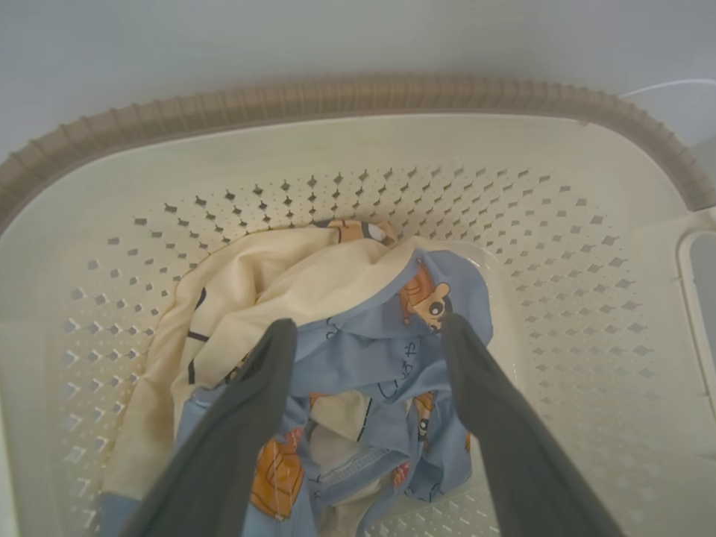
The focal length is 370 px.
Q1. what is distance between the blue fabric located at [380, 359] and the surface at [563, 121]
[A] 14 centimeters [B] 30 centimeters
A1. A

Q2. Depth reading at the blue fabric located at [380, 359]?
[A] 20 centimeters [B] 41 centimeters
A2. A

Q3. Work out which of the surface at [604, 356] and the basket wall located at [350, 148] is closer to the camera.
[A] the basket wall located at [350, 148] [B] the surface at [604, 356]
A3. A

